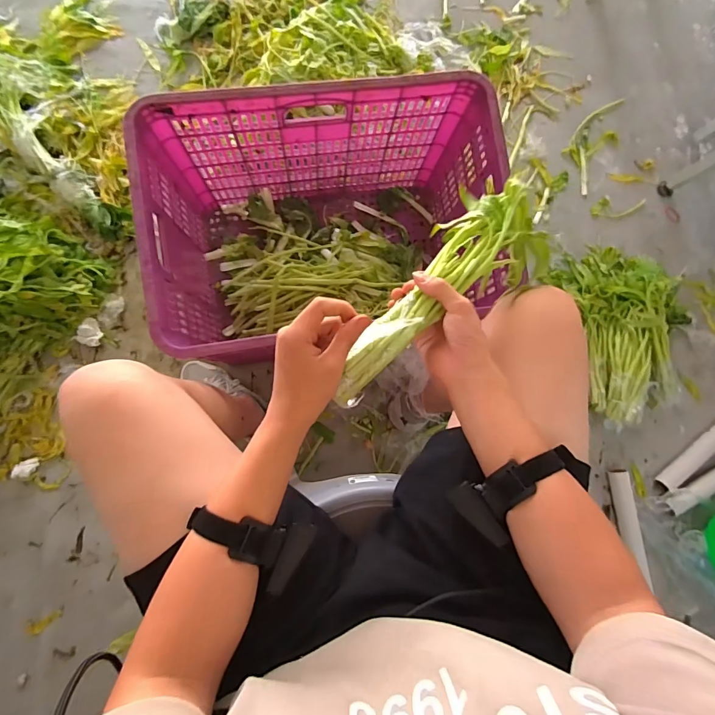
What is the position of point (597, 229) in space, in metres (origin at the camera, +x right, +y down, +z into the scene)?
(0.653, -0.348, 1.085)

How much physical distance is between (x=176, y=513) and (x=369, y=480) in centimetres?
27.2

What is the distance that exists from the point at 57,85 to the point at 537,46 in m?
1.256

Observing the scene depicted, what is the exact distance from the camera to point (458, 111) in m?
0.742

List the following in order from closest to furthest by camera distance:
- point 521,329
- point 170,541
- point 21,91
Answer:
point 170,541
point 521,329
point 21,91

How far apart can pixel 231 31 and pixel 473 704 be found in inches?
54.22

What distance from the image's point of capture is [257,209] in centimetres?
95.5

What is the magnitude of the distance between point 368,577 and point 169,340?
1.510 ft

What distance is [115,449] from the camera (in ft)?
1.343

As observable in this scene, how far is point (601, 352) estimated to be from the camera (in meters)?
1.034

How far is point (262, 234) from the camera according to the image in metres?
0.970

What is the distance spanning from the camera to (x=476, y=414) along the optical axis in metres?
0.420

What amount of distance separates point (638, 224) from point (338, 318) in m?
1.112

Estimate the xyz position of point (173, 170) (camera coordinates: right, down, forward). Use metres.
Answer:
(-0.360, -0.366, 0.777)

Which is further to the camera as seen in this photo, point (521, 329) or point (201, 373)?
point (201, 373)

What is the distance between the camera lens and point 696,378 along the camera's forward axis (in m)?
1.065

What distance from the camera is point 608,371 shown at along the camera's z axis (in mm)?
1022

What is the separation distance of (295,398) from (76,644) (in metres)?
1.045

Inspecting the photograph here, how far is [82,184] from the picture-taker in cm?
94.5

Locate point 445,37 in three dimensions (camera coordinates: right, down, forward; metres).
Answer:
(0.243, -0.884, 1.099)

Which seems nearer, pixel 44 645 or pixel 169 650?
pixel 169 650

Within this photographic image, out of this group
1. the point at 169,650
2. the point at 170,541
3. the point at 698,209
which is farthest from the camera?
the point at 698,209
